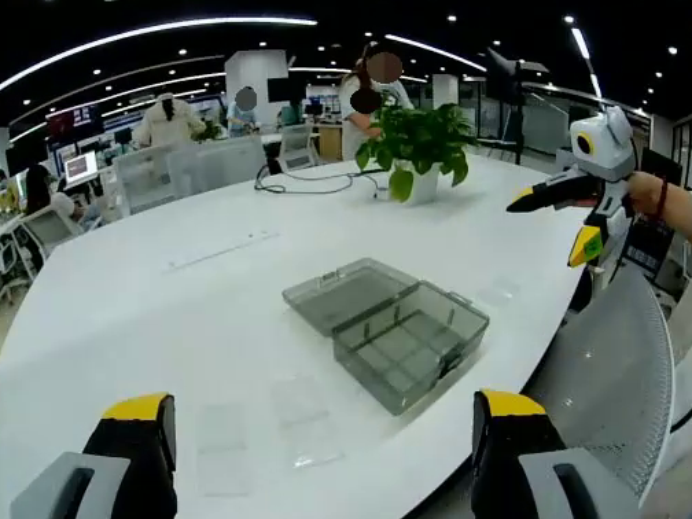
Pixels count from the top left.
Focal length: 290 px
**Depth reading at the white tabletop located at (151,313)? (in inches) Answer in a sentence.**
From the lens, the white tabletop located at (151,313) is about 15.6 in away.

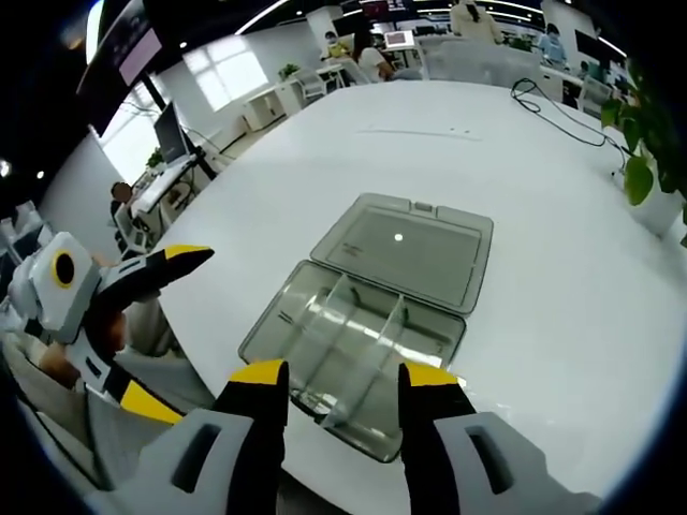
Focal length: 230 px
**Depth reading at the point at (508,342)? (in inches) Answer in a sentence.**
From the lens, the point at (508,342) is about 6.1 in away.

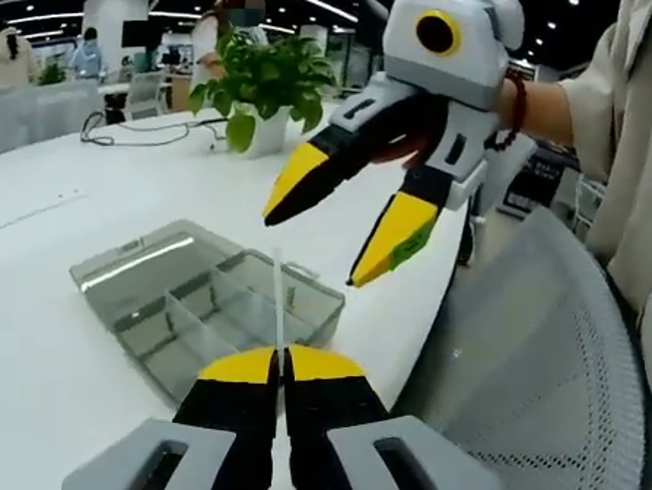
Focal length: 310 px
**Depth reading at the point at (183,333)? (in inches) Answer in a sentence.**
From the lens, the point at (183,333) is about 9.3 in away.

